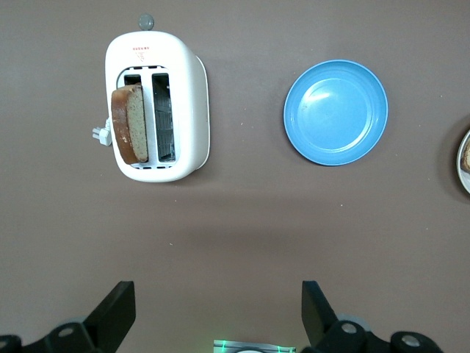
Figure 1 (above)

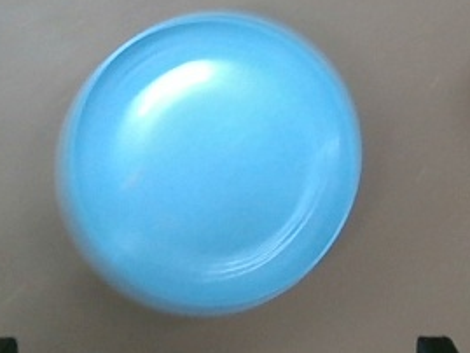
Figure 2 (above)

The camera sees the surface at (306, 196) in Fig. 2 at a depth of 486 mm.
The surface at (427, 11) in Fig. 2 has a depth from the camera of 491 mm.
